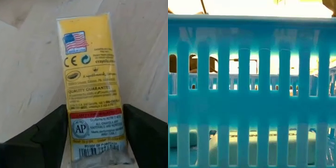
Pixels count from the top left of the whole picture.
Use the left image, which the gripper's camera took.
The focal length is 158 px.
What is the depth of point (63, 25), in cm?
9.0
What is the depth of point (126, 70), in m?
0.099
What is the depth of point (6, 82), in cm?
10.1
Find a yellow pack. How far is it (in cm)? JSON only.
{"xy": [88, 66], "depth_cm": 8.8}
